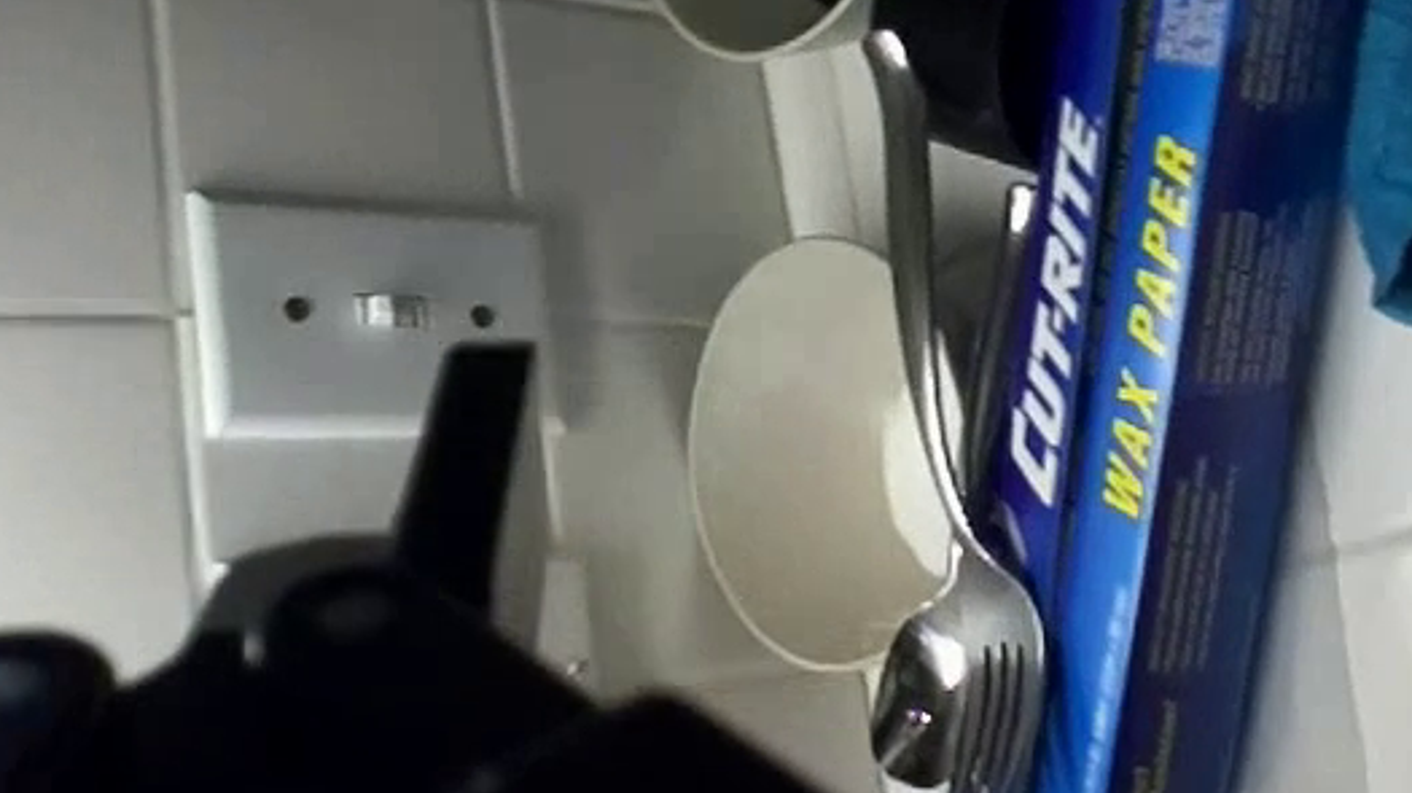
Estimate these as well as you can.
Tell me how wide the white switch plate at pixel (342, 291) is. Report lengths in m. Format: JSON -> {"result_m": 0.065}
